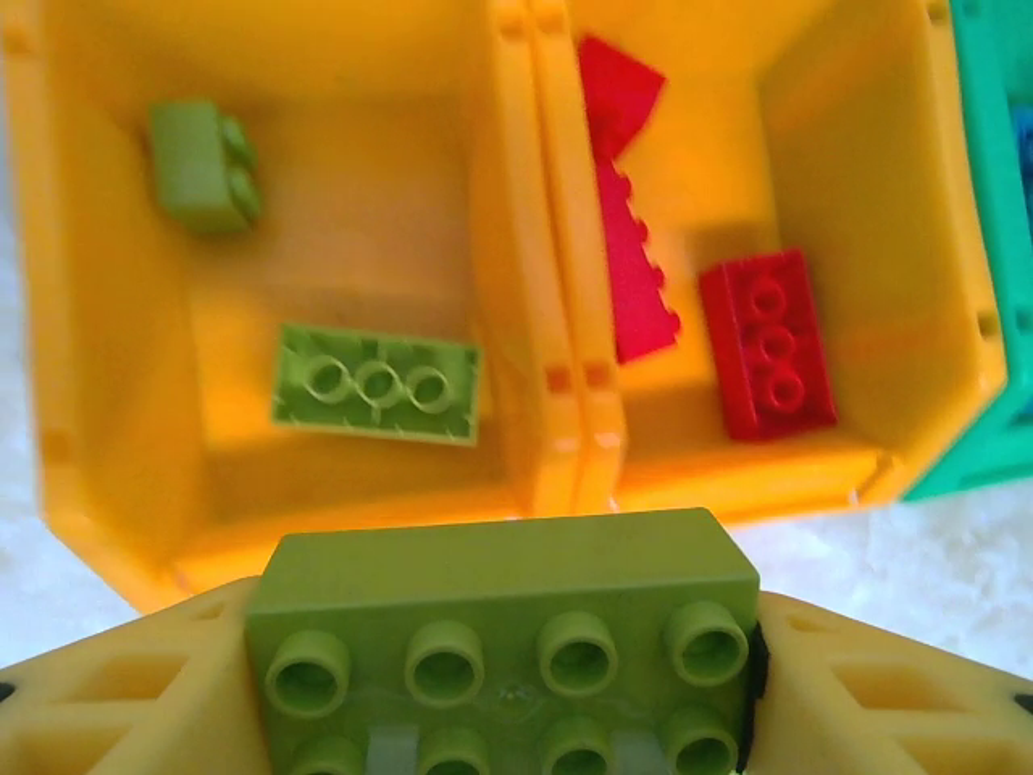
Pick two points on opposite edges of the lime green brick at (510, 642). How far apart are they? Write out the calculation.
Physical size ≈ 6.0 cm
Opposite edges: (249, 642), (748, 642)
Apparent size = 748 − 249 = 499 px
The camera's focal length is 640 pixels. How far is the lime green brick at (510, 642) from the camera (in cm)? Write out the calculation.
Depth = focal length × physical size / apparent size = 640 × 6.0 / 499 = 7.7 cm
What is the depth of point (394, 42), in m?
0.198
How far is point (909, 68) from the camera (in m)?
0.180
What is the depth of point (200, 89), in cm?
20.4
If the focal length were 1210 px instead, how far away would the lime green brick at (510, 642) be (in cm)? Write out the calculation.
Depth = focal length × physical size / apparent size = 1210 × 6.0 / 499 = 14.5 cm
